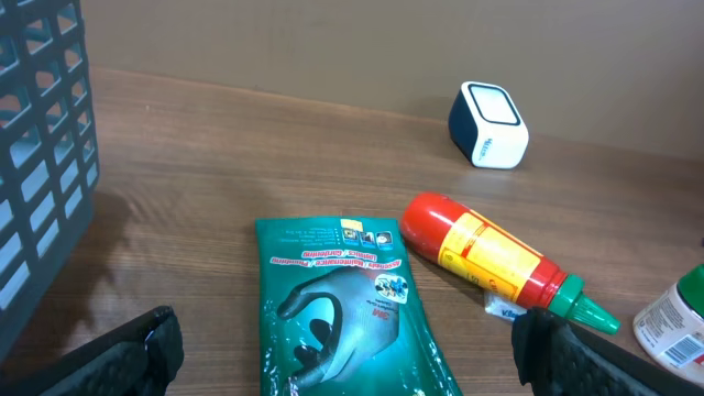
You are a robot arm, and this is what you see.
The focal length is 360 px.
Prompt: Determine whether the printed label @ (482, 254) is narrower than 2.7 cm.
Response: nope

